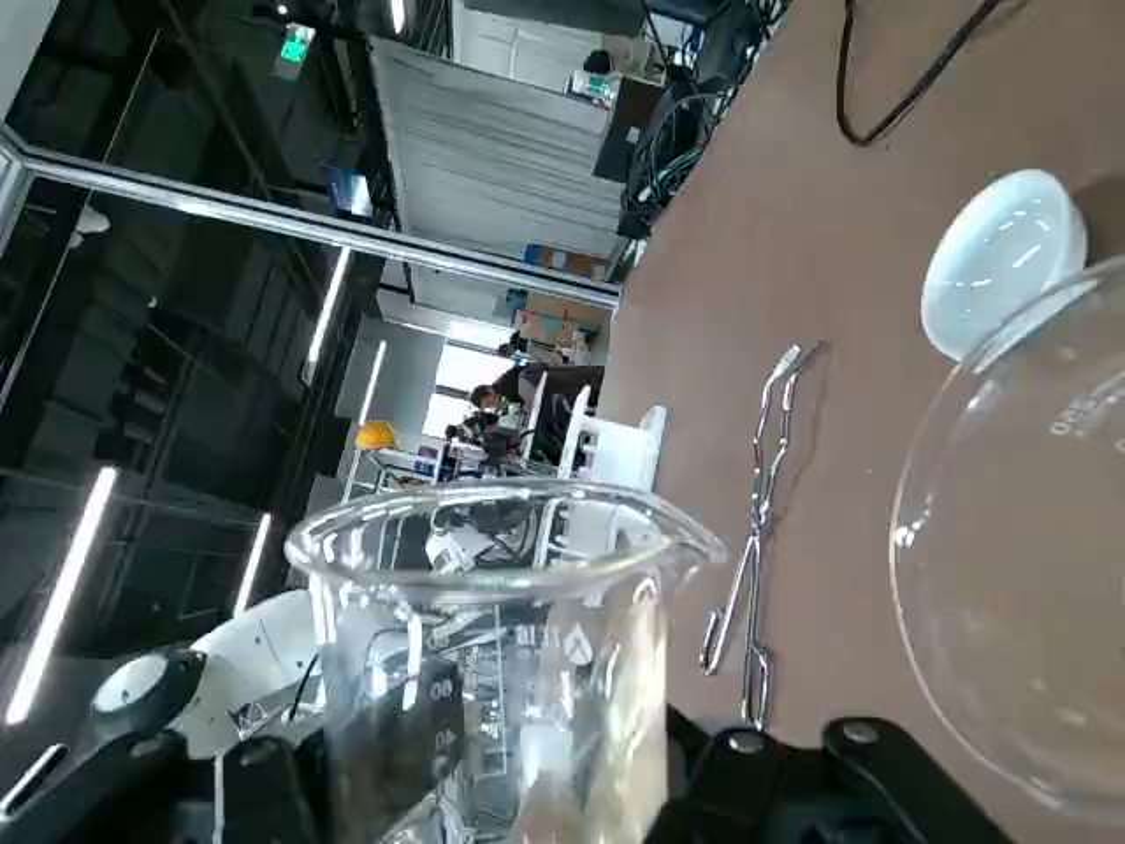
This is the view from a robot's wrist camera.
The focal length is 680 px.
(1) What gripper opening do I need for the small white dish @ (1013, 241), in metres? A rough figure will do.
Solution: It measures about 0.06 m.
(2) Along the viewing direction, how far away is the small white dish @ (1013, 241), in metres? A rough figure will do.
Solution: It's 0.24 m away.
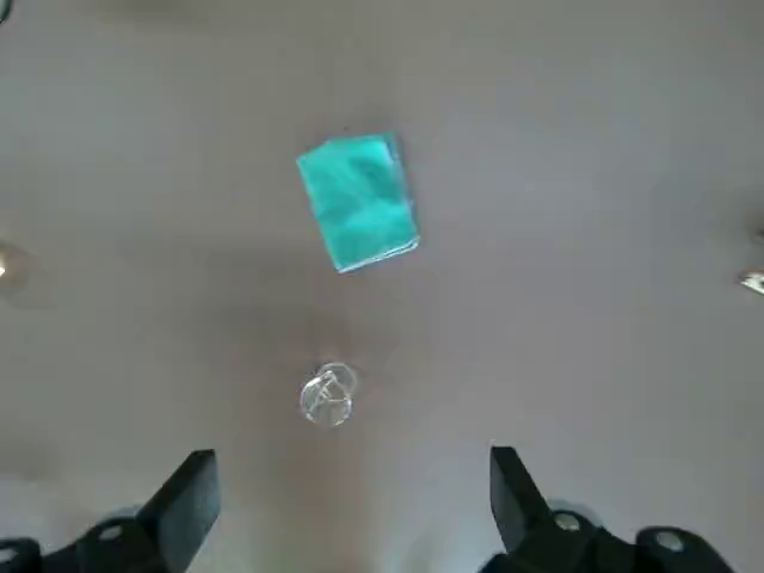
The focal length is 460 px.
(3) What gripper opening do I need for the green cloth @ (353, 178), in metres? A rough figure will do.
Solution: It measures about 0.12 m.
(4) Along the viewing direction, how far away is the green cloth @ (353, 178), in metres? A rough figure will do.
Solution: It's 0.54 m away.
